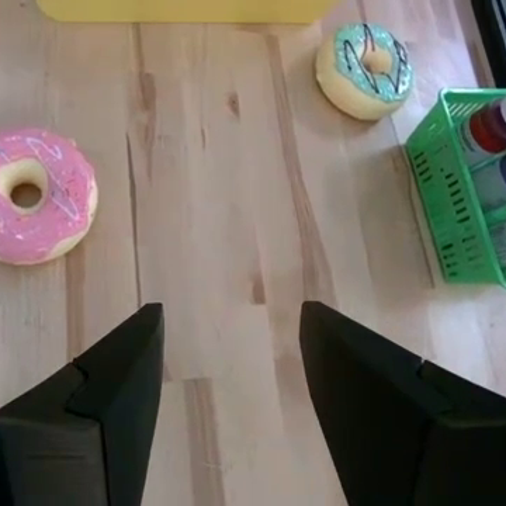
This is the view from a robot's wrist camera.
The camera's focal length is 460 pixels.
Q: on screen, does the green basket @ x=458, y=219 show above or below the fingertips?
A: above
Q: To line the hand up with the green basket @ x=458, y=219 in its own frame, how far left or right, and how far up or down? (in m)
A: right: 0.179 m, then down: 0.041 m
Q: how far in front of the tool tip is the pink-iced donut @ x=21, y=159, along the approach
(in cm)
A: around 17.0 cm
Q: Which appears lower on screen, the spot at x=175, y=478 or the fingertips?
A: the spot at x=175, y=478
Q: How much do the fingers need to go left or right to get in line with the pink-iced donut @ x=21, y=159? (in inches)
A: left: 4.5 in
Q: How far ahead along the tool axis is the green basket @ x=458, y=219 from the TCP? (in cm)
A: around 22.2 cm
